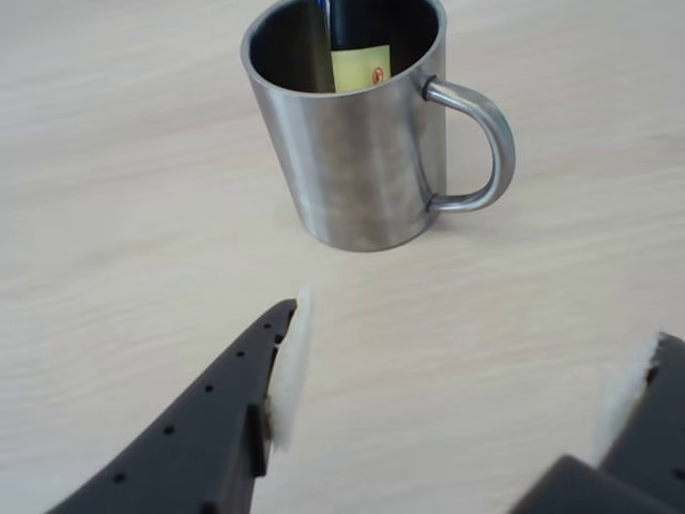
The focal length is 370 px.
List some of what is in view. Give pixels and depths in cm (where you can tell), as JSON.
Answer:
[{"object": "yellow pen", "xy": [361, 66]}, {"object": "cup", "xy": [353, 161], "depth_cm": 19.7}]

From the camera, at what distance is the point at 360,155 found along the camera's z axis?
0.20m

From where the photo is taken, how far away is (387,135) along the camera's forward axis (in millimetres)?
189

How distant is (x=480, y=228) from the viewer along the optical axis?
0.786 ft

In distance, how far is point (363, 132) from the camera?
186mm
